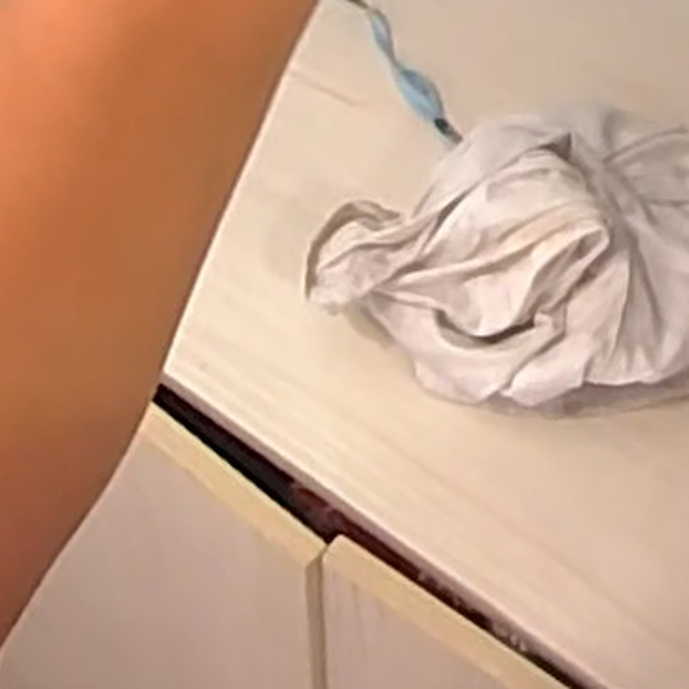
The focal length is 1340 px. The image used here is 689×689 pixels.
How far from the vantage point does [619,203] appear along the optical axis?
0.74 metres

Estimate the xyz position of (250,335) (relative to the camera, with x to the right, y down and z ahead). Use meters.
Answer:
(-0.053, -0.005, 0.764)

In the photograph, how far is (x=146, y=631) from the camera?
2.04m

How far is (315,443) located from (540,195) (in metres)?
0.18

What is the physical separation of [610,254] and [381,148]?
17.7 centimetres

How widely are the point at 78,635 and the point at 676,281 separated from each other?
155.4 centimetres

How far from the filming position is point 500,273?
2.322 feet

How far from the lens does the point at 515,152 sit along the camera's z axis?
72.0cm

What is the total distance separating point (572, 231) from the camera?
689mm

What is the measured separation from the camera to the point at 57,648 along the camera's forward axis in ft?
6.84

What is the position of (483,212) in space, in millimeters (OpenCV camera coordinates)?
(73, -69, 696)

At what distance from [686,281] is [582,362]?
0.259 feet

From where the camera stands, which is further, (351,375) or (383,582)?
(351,375)

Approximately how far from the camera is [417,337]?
71.4 cm

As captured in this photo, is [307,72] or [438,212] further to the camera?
[307,72]

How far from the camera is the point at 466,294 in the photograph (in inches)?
28.03

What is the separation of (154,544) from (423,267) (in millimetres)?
1364

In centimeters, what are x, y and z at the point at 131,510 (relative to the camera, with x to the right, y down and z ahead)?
(-31.1, 24.1, 197.7)

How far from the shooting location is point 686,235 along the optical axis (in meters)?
0.74

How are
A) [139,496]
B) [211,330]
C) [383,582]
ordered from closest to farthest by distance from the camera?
[383,582]
[211,330]
[139,496]

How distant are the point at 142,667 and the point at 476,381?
1.49m

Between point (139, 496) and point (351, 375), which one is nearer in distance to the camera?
point (351, 375)

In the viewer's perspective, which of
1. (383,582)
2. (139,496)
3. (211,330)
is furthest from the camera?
(139,496)
